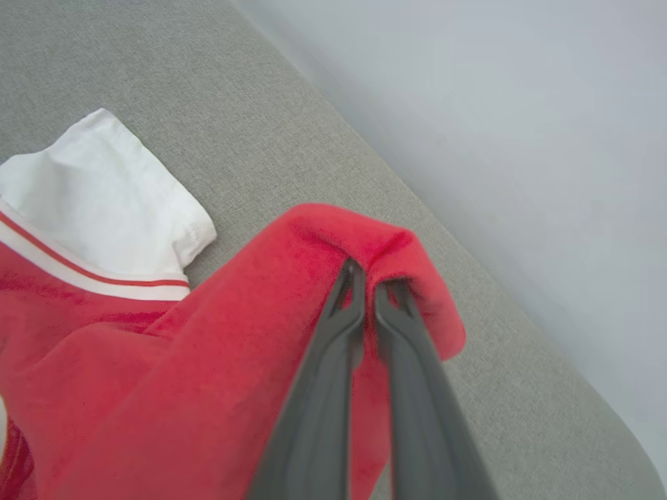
### the depth at the spot at 552,248?
A) 230 mm
B) 1587 mm
C) 438 mm
D) 833 mm
C)

### Along the viewing direction, how far away is the spot at 471,387?
A) 133 mm
B) 273 mm
B)

### am i right that the spot at 430,107 is further from camera than the spot at 267,159
A) Yes
B) No
A)

### Report the depth value at the spot at 173,121.
A) 30 mm
B) 136 mm
C) 287 mm
D) 64 mm
C)

### What distance is the spot at 549,435 from the camera at?
A) 517 mm
B) 280 mm
C) 151 mm
B)

### What is the distance between the camera and the spot at 486,435?
A) 540 mm
B) 1116 mm
C) 261 mm
D) 2310 mm
C)

### Now find how far the spot at 430,107 is from the spot at 549,435.
A) 239 mm
B) 144 mm
C) 662 mm
D) 398 mm
D)

